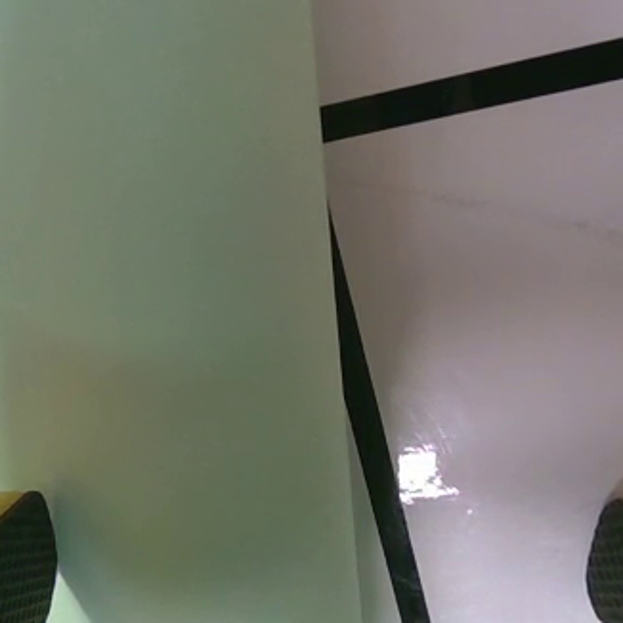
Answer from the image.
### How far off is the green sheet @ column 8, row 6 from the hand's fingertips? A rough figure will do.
Approx. 74 mm

